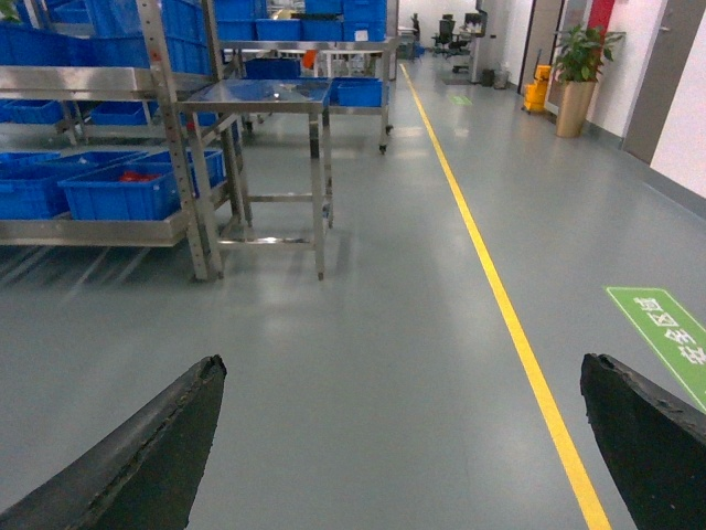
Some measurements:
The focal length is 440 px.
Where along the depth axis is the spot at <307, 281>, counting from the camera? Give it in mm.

Roughly 2053 mm.

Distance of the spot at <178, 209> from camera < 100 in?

Yes.

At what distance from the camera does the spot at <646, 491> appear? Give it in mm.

Roughly 82 mm.

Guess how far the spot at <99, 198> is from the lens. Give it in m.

Roughly 1.700 m.

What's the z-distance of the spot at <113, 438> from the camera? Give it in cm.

Roughly 7.2 cm.

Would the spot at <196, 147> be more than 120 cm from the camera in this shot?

Yes.

